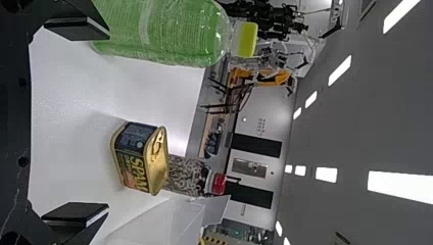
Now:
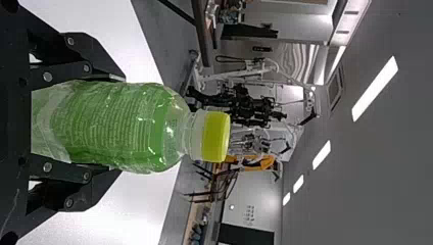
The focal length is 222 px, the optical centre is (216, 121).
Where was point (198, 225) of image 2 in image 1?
[213, 133]
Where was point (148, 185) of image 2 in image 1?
[182, 88]
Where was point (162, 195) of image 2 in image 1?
[192, 98]
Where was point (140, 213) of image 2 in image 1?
[178, 109]
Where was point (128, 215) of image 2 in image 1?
[170, 109]
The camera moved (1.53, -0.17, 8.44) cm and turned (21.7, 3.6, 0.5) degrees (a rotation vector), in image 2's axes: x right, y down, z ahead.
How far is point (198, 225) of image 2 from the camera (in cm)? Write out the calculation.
In image 1: (213, 133)
Lens distortion: small
With the camera's turn undone = (213, 133) rotated by (-21.7, -3.6, -0.5) degrees = (198, 224)
Parallax in y = 224 − 225 = -1 px, too small to triangulate
Depth ≈ 469.7 cm
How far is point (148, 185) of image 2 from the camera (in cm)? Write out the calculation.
In image 1: (182, 88)
Lens distortion: small
With the camera's turn undone = (182, 88) rotated by (-21.7, -3.6, -0.5) degrees = (167, 174)
Parallax in x = 167 − 148 = 19 px
Pixels from centre = 167 − 216 = -49 px
Depth = (focal length × move right − pixels from centre × move ahead) ÷ parallax = (222 × 1.53 − (-49) × 8.44) ÷ 19 = (339.66 − (-413.56)) ÷ 19 = 753.22 ÷ 19 = 39.6 cm
